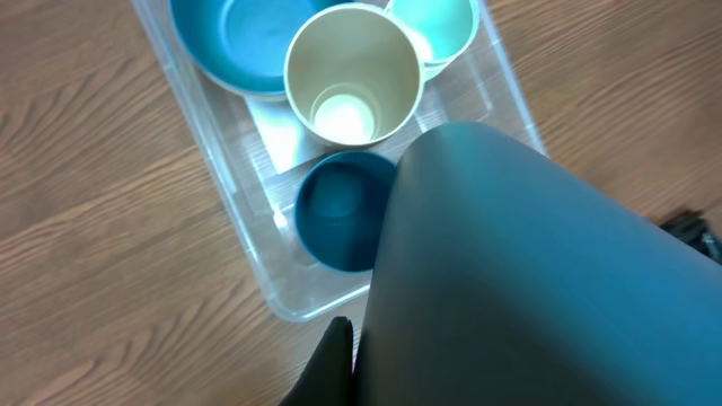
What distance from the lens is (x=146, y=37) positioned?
412 millimetres

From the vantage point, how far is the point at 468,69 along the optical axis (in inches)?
14.36

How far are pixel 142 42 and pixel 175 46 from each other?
14.8 centimetres

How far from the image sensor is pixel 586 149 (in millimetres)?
481

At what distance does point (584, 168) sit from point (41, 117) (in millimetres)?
655

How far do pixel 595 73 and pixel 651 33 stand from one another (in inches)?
3.99

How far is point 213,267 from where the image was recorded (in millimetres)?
425

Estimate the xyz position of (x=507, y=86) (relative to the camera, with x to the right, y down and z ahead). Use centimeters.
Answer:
(13.0, -10.6, 32.8)

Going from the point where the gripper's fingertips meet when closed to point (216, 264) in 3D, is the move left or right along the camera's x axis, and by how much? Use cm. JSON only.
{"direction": "left", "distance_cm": 16.9}

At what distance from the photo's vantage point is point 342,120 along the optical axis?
368mm

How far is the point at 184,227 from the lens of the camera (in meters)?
0.420

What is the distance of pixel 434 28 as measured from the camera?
36.4cm

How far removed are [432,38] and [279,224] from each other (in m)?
0.264

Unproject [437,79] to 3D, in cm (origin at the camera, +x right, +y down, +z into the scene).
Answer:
(8.7, -14.5, 42.5)

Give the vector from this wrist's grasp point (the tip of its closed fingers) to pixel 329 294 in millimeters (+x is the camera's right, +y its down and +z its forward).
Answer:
(-28, 47, 232)

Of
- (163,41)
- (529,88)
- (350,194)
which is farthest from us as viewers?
(529,88)

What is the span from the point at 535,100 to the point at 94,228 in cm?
55.2

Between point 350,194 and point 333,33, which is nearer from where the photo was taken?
point 333,33

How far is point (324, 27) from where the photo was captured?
251mm

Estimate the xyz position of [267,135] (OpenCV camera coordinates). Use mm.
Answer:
(-110, -79, 425)

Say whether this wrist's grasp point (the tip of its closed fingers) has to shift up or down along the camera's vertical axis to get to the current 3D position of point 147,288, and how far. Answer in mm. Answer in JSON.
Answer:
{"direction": "down", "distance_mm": 62}

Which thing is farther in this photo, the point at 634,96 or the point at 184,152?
the point at 634,96

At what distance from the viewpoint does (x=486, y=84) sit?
35.0 cm

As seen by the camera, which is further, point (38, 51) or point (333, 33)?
point (38, 51)

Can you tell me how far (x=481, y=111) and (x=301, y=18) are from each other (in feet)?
0.720

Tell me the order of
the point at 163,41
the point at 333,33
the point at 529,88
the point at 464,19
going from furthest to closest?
the point at 529,88, the point at 464,19, the point at 163,41, the point at 333,33

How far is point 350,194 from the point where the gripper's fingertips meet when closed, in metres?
0.306
